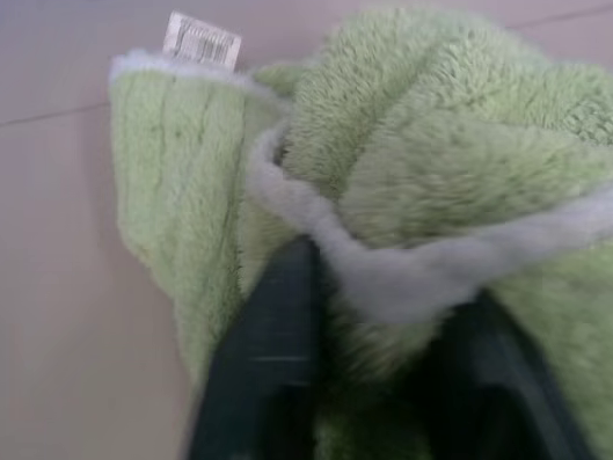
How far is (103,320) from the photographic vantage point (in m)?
0.123

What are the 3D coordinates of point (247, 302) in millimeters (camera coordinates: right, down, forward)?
(-10, 12, 77)

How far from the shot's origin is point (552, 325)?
0.071 m

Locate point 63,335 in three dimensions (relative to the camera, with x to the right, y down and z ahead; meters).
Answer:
(-0.065, 0.028, 0.124)

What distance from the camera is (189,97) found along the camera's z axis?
0.454 ft

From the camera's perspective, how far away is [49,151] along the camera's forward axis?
0.501 feet

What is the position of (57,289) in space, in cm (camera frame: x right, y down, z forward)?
(-7.0, 1.7, 13.1)

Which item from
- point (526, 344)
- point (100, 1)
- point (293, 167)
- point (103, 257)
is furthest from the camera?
point (100, 1)

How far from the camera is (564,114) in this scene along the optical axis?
0.282 feet

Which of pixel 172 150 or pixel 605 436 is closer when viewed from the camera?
pixel 605 436

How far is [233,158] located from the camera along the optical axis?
0.124m

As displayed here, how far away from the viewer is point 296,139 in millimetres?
107

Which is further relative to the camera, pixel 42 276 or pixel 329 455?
pixel 42 276

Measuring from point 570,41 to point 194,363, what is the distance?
17.5cm

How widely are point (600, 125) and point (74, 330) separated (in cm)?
13.3

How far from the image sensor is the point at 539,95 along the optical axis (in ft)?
0.284

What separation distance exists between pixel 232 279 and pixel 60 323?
55 millimetres

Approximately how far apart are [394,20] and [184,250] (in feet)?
0.247

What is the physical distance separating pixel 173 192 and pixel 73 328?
0.045 metres

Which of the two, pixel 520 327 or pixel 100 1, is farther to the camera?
pixel 100 1

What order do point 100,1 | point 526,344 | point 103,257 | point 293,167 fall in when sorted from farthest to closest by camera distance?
point 100,1 > point 103,257 > point 293,167 > point 526,344

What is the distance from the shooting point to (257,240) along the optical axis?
103 mm

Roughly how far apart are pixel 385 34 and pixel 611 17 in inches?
5.60
